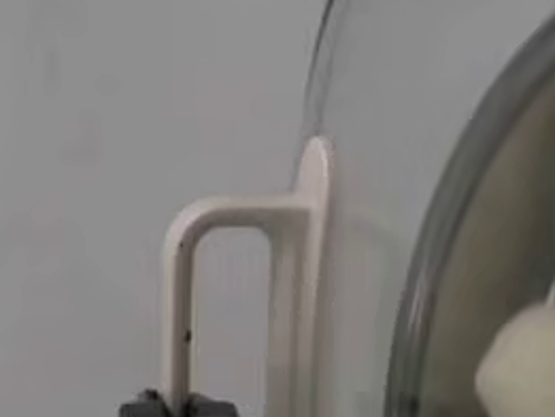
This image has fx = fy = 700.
Measured point to point, the surface at x=75, y=203 and the surface at x=207, y=264 are 0.113 metres apart.
The surface at x=79, y=339 is at a depth of 0.525 metres.
Taking depth into account, the surface at x=1, y=20 and the surface at x=268, y=41 are 0.206 metres apart.
